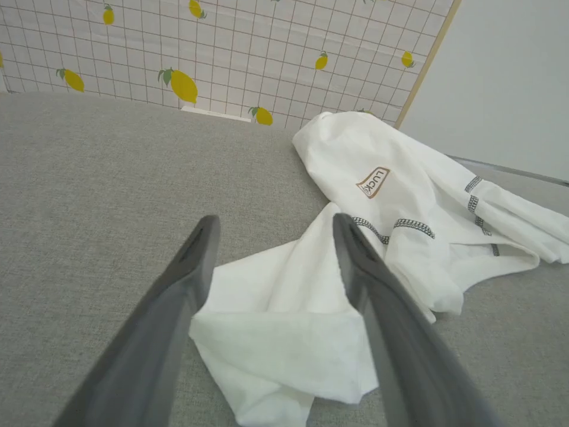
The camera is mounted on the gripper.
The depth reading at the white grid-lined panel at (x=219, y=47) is 0.771 m.
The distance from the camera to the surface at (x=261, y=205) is 0.266 m.
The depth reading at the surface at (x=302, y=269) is 0.204 m.
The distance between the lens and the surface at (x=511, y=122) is 1.121 m.
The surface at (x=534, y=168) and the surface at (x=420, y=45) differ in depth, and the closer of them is the surface at (x=420, y=45).
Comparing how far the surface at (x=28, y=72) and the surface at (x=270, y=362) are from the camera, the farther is the surface at (x=28, y=72).
